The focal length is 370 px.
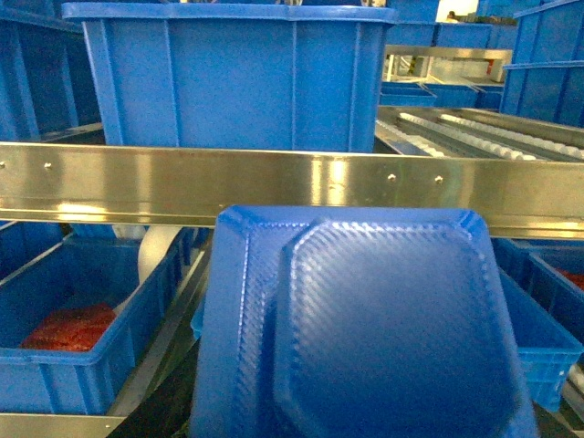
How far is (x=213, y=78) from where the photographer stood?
15.63 inches

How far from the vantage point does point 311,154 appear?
41.4 cm

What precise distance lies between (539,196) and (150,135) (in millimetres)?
470

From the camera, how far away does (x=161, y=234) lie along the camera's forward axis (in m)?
1.04

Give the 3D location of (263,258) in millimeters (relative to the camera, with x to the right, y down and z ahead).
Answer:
(-7, 6, 73)

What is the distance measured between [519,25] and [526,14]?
0.125 feet

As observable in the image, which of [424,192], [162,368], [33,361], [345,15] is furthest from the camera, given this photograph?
[162,368]

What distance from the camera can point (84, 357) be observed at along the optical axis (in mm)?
653

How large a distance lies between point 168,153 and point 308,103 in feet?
0.55

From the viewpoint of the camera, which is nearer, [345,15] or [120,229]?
[345,15]

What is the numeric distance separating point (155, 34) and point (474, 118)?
1148 millimetres

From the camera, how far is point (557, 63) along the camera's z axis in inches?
38.39

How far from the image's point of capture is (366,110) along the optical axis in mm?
411

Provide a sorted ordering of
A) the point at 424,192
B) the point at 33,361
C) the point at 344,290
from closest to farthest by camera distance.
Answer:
the point at 344,290 → the point at 424,192 → the point at 33,361

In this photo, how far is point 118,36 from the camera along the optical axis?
1.239ft

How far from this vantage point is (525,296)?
0.90 m

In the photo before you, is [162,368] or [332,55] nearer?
[332,55]

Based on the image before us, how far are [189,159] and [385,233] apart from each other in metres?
0.38

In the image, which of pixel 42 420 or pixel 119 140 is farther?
pixel 42 420

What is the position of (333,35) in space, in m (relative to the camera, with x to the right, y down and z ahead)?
(0.034, -0.200, 0.378)

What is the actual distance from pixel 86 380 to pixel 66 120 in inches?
18.31

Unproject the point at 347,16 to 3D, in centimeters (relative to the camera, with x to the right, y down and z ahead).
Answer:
(4.6, -20.9, 36.2)

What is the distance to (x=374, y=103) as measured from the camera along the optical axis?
1.346 feet
